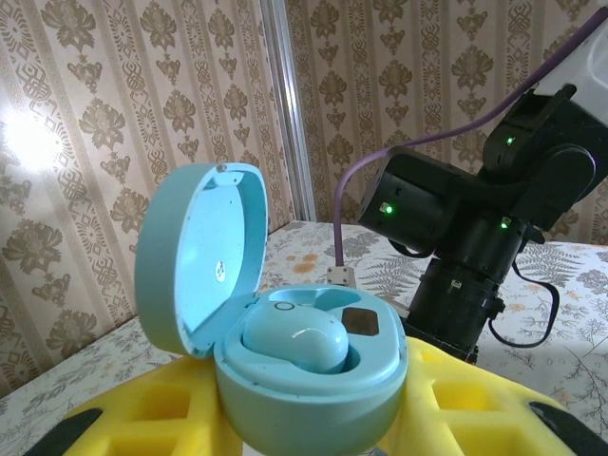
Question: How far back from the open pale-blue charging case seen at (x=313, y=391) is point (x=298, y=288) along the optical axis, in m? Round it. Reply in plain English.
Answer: Around 0.05 m, I think.

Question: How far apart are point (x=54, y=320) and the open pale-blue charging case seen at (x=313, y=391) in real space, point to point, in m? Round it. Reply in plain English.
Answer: Somewhere around 0.58 m.

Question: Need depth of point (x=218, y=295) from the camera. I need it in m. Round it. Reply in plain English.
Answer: About 0.09 m.

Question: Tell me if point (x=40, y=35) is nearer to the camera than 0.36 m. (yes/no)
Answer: no

